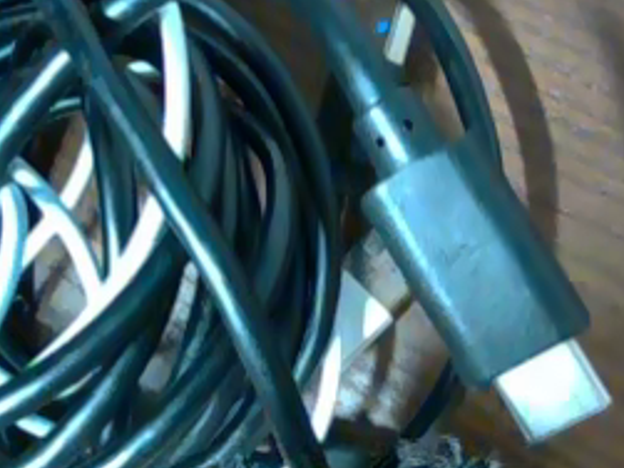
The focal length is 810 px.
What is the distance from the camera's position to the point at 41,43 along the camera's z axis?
5.36 inches

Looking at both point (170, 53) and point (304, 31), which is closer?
point (170, 53)

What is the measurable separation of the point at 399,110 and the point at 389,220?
0.046 ft

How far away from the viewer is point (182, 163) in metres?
0.114

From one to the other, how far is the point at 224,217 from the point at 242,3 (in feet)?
0.164

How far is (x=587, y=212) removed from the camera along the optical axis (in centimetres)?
13.0

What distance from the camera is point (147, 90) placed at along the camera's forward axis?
124 millimetres

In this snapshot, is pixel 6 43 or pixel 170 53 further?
pixel 6 43

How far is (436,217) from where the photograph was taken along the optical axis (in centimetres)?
10.4

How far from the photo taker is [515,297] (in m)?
0.104

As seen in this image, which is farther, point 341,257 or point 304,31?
point 304,31

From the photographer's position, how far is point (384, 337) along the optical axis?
0.136 m

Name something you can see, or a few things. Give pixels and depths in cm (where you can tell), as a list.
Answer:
- large flat plug [493, 299]: 10.4 cm
- cables [108, 230]

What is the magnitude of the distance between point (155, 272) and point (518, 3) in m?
0.075

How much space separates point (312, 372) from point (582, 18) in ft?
0.240

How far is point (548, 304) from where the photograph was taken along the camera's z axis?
0.104 metres

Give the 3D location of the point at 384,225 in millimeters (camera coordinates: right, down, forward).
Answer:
(10, -1, 106)

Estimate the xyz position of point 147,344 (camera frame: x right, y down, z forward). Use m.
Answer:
(-0.024, 0.016, 0.120)
